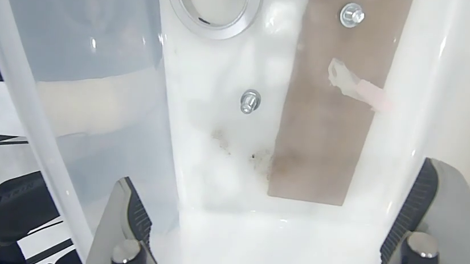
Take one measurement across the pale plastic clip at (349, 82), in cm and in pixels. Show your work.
True span ≈ 4.9 cm
Opposite edges: (328, 68), (388, 108)
Span in pixels = sqrt((388 - 328)^2 + (108 - 68)^2) = 72 px
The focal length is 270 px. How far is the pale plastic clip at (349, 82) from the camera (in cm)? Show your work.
Distance from the camera = focal length * true span / span in pixels = 270 * 4.9 / 72 = 18.4 cm
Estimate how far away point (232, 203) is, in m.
0.226
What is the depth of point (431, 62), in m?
0.166
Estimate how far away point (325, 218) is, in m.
0.231
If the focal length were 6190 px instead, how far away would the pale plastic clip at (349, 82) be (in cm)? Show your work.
Distance from the camera = focal length * true span / span in pixels = 6190 * 4.9 / 72 = 421.3 cm
